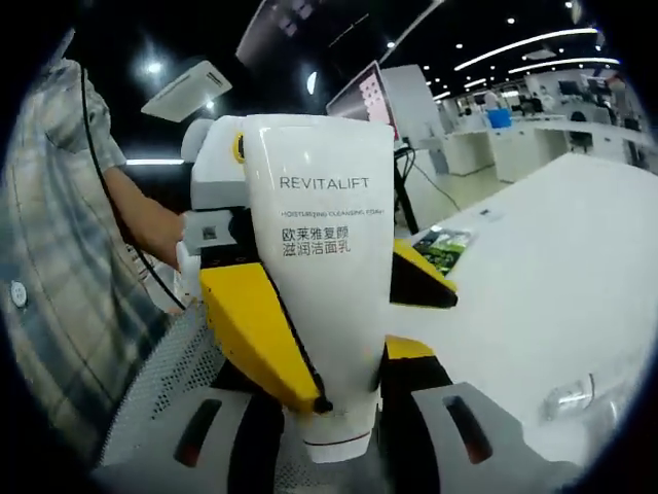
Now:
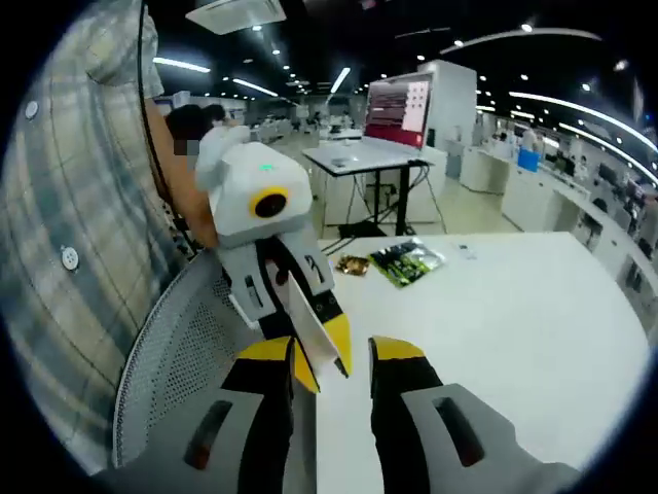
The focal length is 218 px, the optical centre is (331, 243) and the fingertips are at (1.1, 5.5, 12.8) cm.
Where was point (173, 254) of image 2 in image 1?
[150, 312]
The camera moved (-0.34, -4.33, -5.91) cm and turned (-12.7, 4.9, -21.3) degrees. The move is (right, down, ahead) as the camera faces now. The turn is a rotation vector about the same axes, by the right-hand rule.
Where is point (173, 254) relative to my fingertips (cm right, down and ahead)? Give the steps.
Match in image 1: (150, 312)
Lens distortion: large, but it mostly cancels out here
Corrected for the turn = (150, 312) rotated by (12.7, -4.9, 21.3) degrees = (114, 188)
Disparity in y = 188 - 254 = -66 px
Pixels from centre = 188 - 243 = -55 px
Depth = (focal length * move down - pixels from centre * move ahead) / disparity = (218 * (-4.33) - (-55) * (-5.91)) / (-66) = (-943.94 - 325.05) / (-66) = -1268.99 / (-66) = 19.2 cm
Right of the camera ≈ -17.2 cm
Down from the camera ≈ 1.3 cm
From the fingertips = (right, down, depth) - fingertips = (-17.2, 1.3, 19.2) - (1.1, 5.5, 12.8) = (-18.3, -4.2, 6.4) cm
Between the fingers? no
